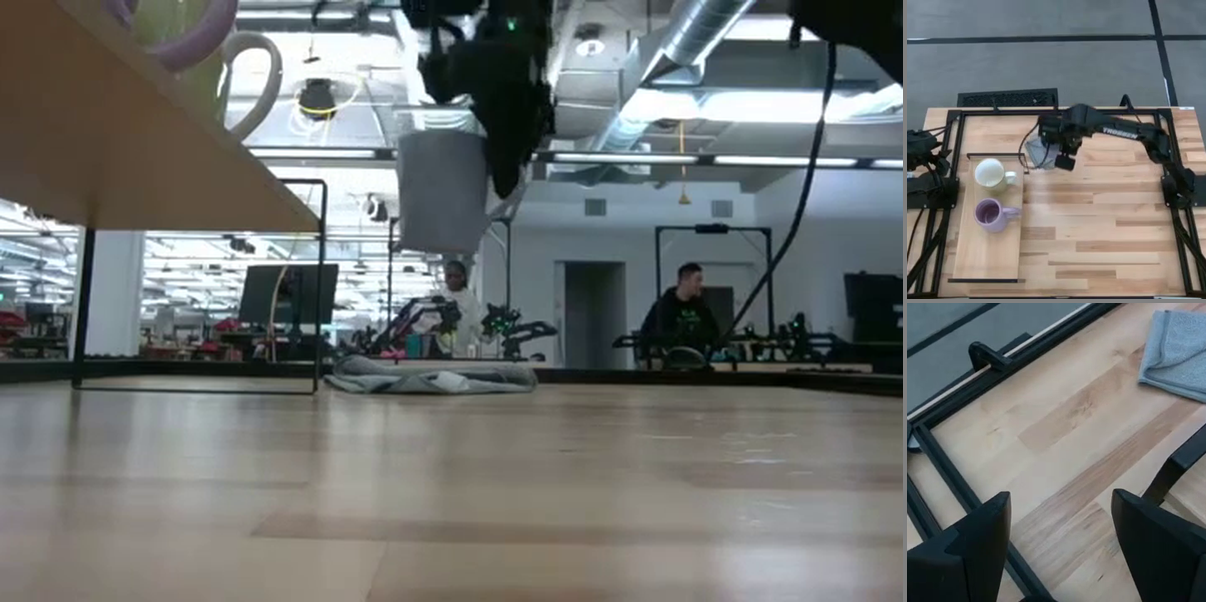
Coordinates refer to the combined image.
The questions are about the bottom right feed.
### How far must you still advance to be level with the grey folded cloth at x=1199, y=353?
I'd say 321 mm.

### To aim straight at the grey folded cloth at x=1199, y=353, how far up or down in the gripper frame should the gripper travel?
61 mm up relative to the gripper axis.

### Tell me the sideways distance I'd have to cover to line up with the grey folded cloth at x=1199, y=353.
Roughly 228 mm to the right for the grey folded cloth at x=1199, y=353.

